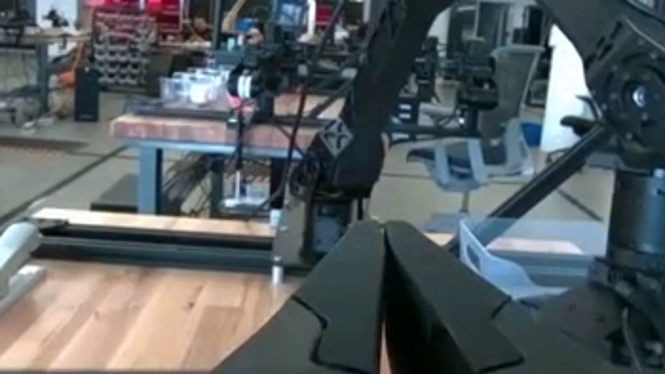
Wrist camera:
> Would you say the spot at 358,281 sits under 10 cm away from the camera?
Yes.
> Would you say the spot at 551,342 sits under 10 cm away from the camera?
Yes.
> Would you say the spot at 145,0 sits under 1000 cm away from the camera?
Yes.
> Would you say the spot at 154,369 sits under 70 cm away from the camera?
Yes.
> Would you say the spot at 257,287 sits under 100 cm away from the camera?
Yes.
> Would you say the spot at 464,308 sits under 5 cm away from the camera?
No.
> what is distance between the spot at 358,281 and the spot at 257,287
60.9 cm.
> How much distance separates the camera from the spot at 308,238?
72.2 cm.
